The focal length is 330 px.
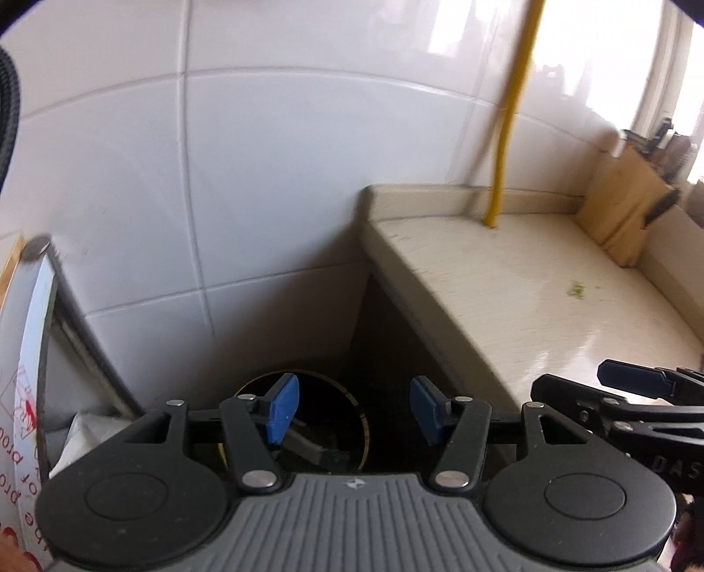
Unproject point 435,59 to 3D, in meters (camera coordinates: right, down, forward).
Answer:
(0.086, -0.260, 0.277)

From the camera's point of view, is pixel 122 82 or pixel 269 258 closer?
pixel 122 82

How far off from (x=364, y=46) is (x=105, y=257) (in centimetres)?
33.6

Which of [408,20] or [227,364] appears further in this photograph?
[227,364]

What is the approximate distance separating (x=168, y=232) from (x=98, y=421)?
340mm

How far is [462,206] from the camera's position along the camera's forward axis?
43.9cm

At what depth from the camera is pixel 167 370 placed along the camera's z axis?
0.42m

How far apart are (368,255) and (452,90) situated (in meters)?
0.25

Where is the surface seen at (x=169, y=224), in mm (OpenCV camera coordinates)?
(-189, -77, 289)

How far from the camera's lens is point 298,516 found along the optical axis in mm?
49

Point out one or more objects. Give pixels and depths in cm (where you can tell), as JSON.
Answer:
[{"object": "wooden knife block", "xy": [624, 211], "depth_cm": 44.7}, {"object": "white appliance", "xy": [31, 352]}, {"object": "beige counter", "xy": [528, 308], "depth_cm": 32.6}, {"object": "small green scrap", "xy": [577, 290], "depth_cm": 37.7}, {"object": "round black trash bin", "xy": [352, 422], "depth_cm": 50.4}, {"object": "yellow pipe", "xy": [505, 131], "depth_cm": 36.8}]

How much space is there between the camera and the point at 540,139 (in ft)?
1.40

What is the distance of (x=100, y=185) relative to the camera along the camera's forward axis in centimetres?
22.1

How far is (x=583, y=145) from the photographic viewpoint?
485 mm

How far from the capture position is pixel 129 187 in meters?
0.24

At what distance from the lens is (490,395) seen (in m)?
0.26

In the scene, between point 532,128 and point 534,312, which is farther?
point 532,128

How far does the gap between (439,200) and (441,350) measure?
20.9cm
